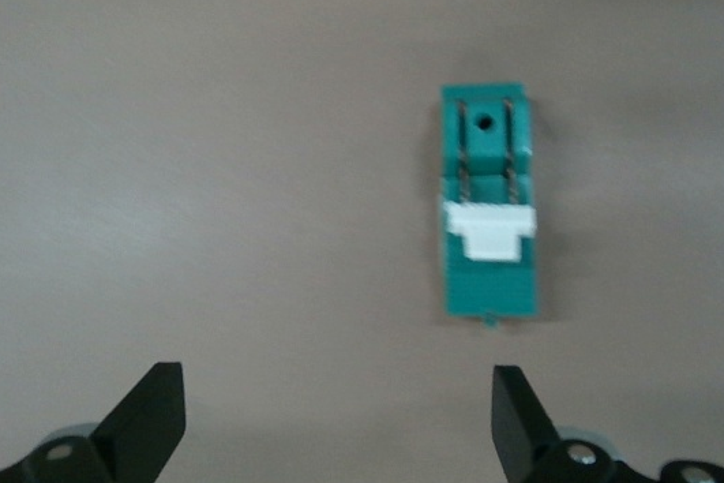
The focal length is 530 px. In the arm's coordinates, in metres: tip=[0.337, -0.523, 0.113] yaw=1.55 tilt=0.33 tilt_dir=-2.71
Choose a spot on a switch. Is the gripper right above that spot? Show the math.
Switch: pixel (488, 205)
Where the gripper would land: (387, 357)
Offset right in the image ≈ 0.056 m
Offset up in the image ≈ 0.070 m
Image right, in the arm's axes = (cos(yaw), sin(yaw)) = (cos(1.55), sin(1.55)) = (0.021, 1.000)
Image up, in the arm's axes = (-sin(yaw), cos(yaw)) = (-1.000, 0.021)
Move = offset right × image right + offset up × image up = 0.056 × (0.021, 1.000) + 0.070 × (-1.000, 0.021) = (-0.069, 0.057) m
New position = tip + move = (0.337, -0.523) + (-0.069, 0.057) = (0.268, -0.466) m
Distance to move = √((-0.069)² + 0.057²) = 0.089 m
Lined up (within 0.02 m)? 0.089 ≥ 0.02, so no
